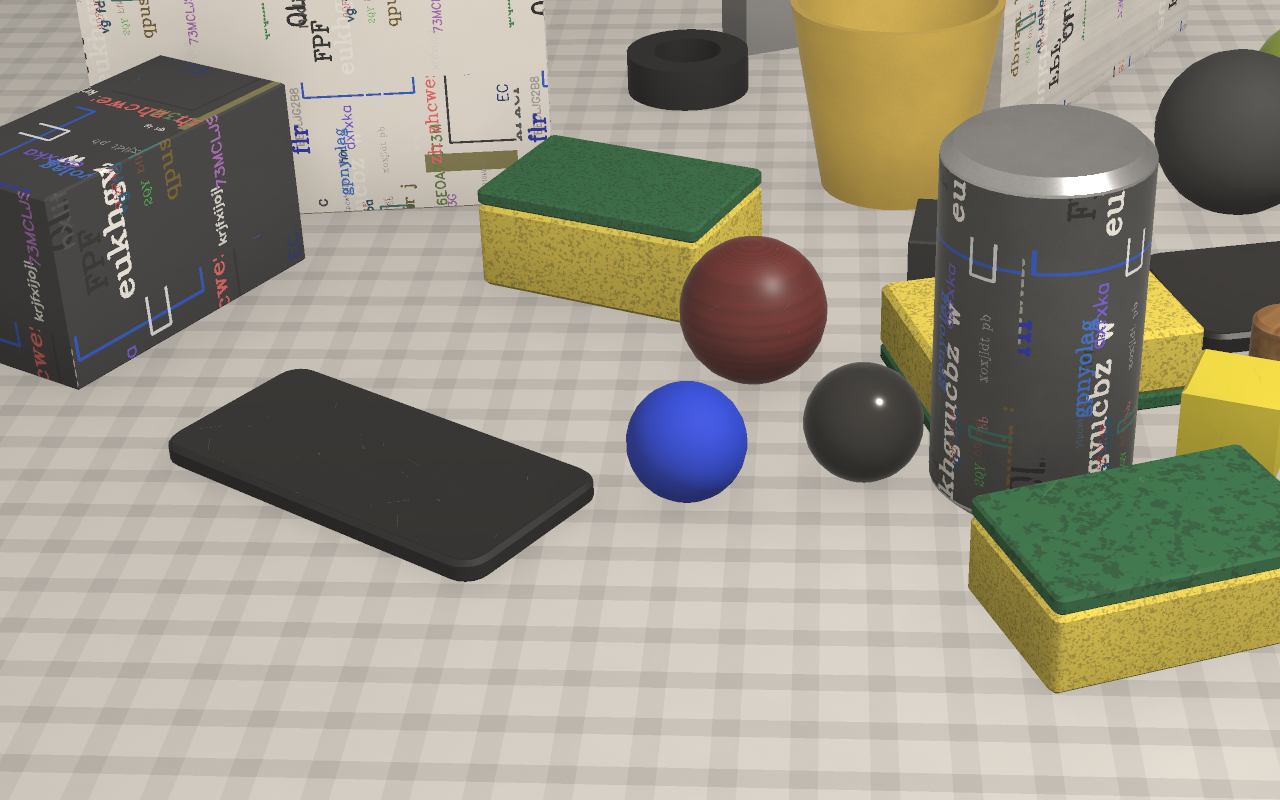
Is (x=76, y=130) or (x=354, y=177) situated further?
(x=354, y=177)

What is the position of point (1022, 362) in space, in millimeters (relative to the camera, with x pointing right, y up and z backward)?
(117, 11, -682)

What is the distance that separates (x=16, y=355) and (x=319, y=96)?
0.570 ft

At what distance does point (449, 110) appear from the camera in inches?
36.48

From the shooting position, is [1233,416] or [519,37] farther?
[519,37]

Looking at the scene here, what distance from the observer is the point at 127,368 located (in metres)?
0.831

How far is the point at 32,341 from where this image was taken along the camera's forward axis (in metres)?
0.819

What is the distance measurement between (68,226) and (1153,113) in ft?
1.618

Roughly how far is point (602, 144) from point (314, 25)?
0.127m

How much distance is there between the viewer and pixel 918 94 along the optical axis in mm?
896

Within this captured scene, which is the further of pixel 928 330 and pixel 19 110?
pixel 19 110

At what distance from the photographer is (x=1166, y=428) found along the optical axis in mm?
767

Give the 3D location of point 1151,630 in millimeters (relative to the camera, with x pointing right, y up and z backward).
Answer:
(146, -66, -636)

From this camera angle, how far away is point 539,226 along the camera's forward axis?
85.6cm

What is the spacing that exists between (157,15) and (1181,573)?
486 mm

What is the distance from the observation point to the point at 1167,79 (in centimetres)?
104.8

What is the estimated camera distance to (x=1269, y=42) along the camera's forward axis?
0.954m
